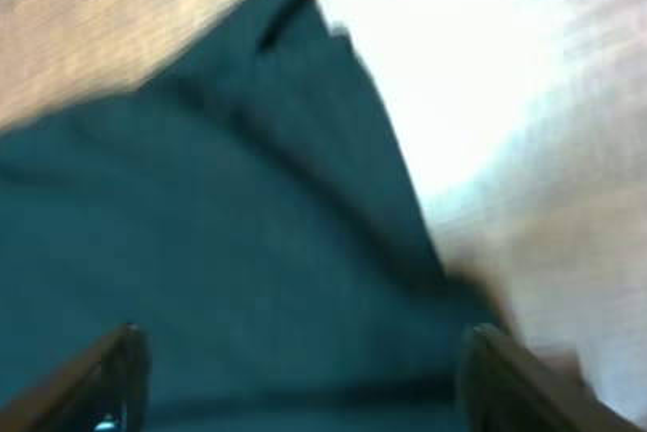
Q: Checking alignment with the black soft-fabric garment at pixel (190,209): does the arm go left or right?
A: It's left for the black soft-fabric garment at pixel (190,209).
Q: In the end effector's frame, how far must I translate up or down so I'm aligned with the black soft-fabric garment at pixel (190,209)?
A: The up/down offset of the black soft-fabric garment at pixel (190,209) from the tool axis, in gripper coordinates, is 5.9 centimetres down.
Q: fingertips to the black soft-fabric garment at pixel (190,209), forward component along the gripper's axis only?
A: 15.3 centimetres in the pointing direction.
